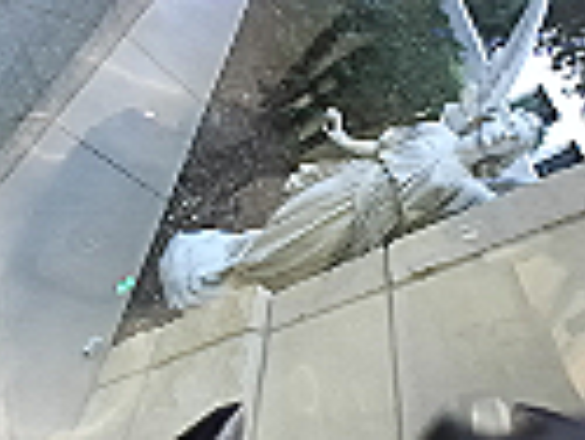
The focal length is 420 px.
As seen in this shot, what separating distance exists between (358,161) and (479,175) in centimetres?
32.8

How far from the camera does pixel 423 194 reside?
103.9 centimetres

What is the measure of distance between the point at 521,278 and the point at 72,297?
1.210 metres

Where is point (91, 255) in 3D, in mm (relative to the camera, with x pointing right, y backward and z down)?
(-617, -1356, 109)

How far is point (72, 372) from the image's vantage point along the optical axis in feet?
4.013

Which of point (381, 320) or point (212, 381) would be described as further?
point (212, 381)

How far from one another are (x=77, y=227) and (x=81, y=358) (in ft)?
1.292

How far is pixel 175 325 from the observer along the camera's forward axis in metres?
1.109

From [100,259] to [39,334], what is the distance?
0.261m

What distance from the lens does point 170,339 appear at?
1048 millimetres

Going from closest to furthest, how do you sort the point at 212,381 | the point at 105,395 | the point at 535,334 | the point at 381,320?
1. the point at 535,334
2. the point at 381,320
3. the point at 212,381
4. the point at 105,395

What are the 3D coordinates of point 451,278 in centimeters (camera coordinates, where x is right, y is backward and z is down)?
(25.2, -64.8, 9.3)

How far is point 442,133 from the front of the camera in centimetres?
114.6

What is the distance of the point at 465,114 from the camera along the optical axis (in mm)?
1160

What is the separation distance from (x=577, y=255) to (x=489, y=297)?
13.0cm

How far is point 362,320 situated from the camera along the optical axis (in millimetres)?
721

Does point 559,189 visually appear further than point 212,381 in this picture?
No

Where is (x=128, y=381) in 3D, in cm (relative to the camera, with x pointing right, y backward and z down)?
(-40.9, -109.6, 40.7)

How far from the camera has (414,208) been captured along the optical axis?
104.6cm

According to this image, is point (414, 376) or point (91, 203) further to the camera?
point (91, 203)

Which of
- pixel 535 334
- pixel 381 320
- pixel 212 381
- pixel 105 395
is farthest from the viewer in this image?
pixel 105 395

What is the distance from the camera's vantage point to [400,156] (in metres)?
1.096

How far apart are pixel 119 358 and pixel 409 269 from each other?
844mm
